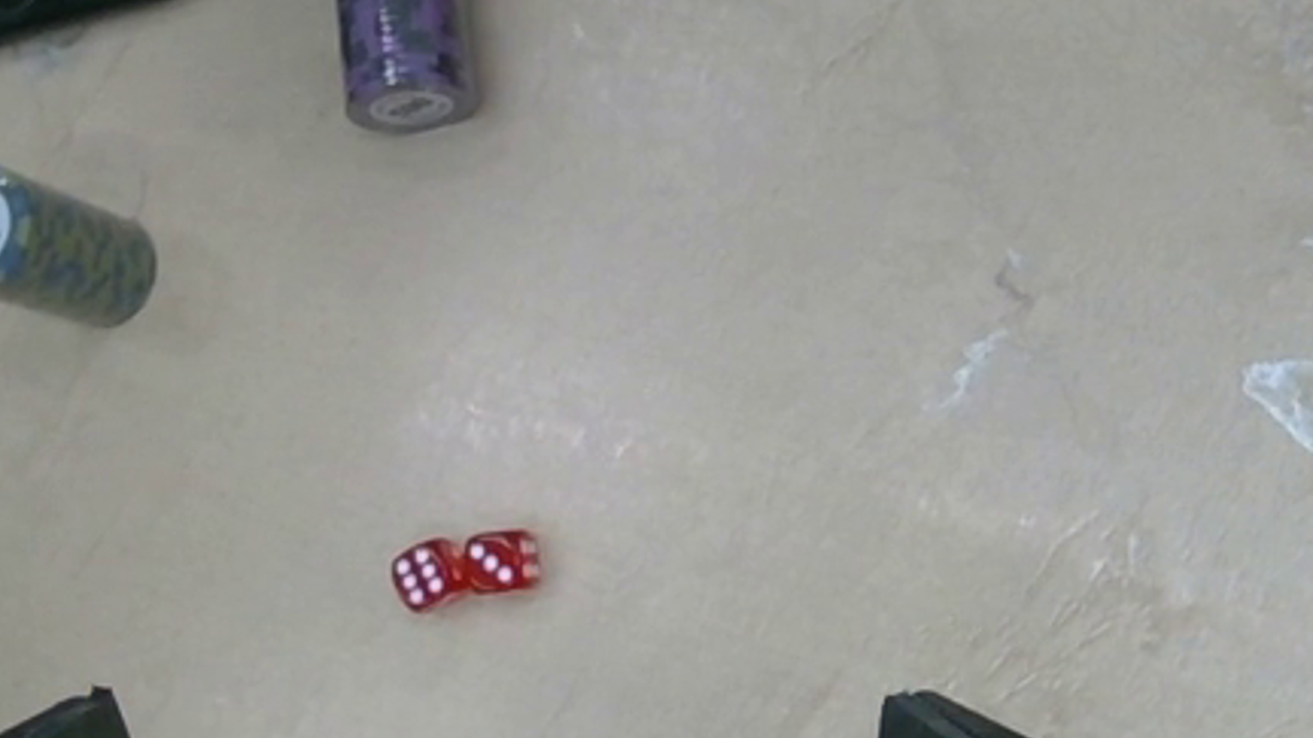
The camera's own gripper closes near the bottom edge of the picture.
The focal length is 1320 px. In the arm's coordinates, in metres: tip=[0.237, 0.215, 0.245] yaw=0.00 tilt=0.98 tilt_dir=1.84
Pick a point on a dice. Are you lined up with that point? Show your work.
Dice: at (503, 554)
Spot straight below the gripper: (817, 671)
Gap right in the image: about -0.085 m
Gap up in the image: about 0.033 m
Image right, in the arm's axes = (cos(yaw), sin(yaw)) = (cos(0.00), sin(0.00)) = (1.000, 0.000)
Image up, in the arm's axes = (-sin(yaw), cos(yaw)) = (0.000, 1.000)
Move = gap right * image right + gap up * image up = -0.085 * (1.000, 0.000) + 0.033 * (0.000, 1.000) = (-0.085, 0.033) m
Goal = tip + move = (0.237, 0.215) + (-0.085, 0.033) = (0.152, 0.248) m
Length of the move = sqrt((-0.085)^2 + 0.033^2) = 0.091 m
Lined up (within 0.02 m)? 0.091 >= 0.02, so no
